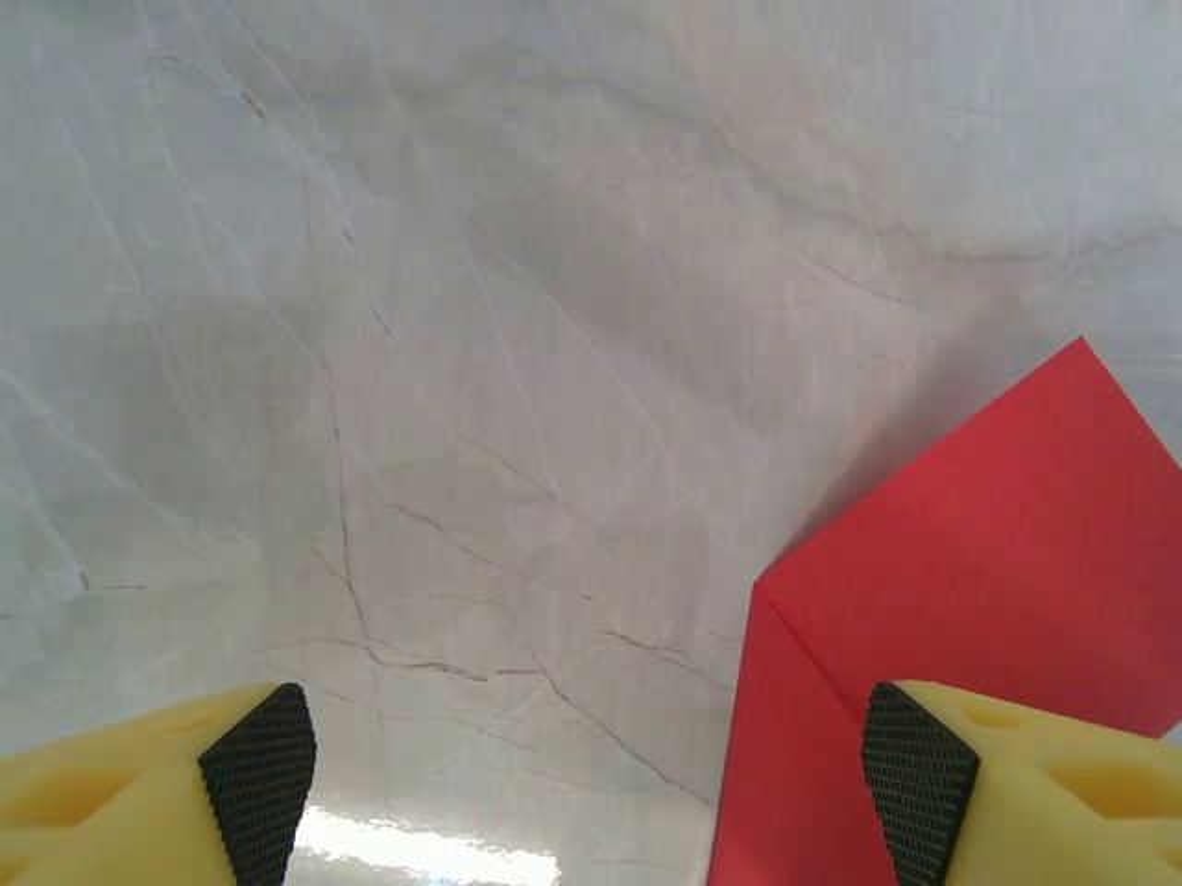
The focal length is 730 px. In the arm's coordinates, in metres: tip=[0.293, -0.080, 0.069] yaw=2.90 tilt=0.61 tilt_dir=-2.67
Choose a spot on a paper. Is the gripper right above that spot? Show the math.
Paper: at (1007, 573)
Going straight down, the gripper lands at: (455, 611)
Offset right in the picture ≈ 0.117 m
Offset up in the picture ≈ 0.000 m
Picture right, in the arm's axes = (cos(yaw), sin(yaw)) = (cos(2.90), sin(2.90)) = (-0.971, 0.239)
Picture up, in the arm's axes = (-sin(yaw), cos(yaw)) = (-0.239, -0.971)
Move = offset right * picture right + offset up * picture up = 0.117 * (-0.971, 0.239) + 0.000 * (-0.239, -0.971) = (-0.114, 0.028) m
New position = tip + move = (0.293, -0.080) + (-0.114, 0.028) = (0.179, -0.052) m
Distance to move = sqrt((-0.114)^2 + 0.028^2) = 0.117 m
Lined up (within 0.02 m)? 0.117 >= 0.02, so no
